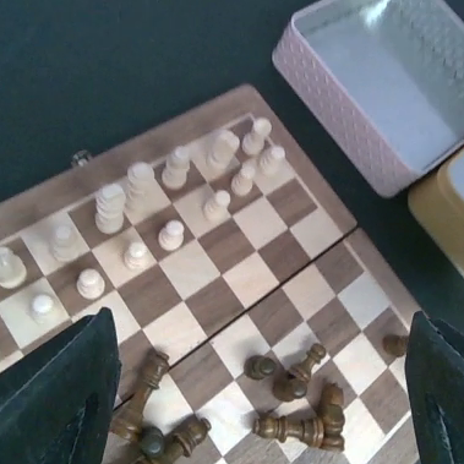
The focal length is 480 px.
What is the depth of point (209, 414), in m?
0.285
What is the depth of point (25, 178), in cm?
33.3
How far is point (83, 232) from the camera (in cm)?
30.6
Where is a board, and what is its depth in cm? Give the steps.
Location: (174, 303)
Edge pixels: (64, 173), (148, 347)
Span in pixels = √((148 - 64)² + (347 - 173)²) = 193 px
Physical span ≈ 12.6 cm
Distance = focal length × physical span / span in pixels = 480 × 12.6 / 193 = 31.3 cm
